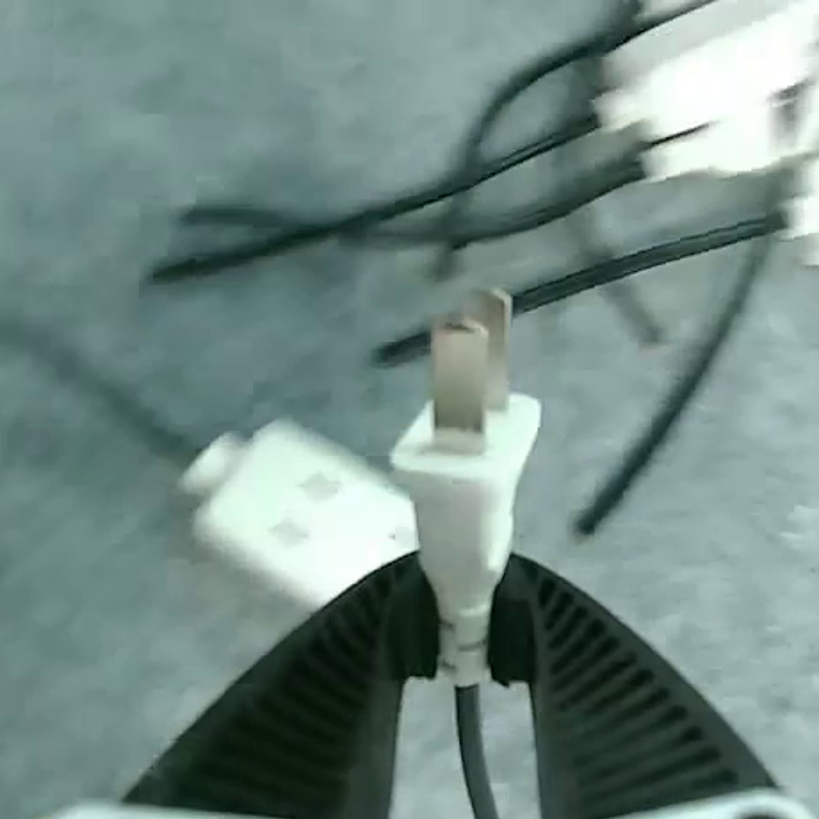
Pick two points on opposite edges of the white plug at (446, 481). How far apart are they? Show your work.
Physical size ≈ 1.4 cm
Endpoints: (392, 470), (514, 495)
Apparent size = √((514 - 392)² + (495 - 470)²) = 125 px
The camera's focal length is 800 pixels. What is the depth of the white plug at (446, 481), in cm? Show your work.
Depth = focal length × physical size / apparent size = 800 × 1.4 / 125 = 9.0 cm
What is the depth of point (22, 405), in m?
0.178
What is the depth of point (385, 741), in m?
0.095
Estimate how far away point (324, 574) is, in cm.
17.0
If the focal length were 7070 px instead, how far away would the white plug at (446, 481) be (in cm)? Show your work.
Depth = focal length × physical size / apparent size = 7070 × 1.4 / 125 = 79.2 cm
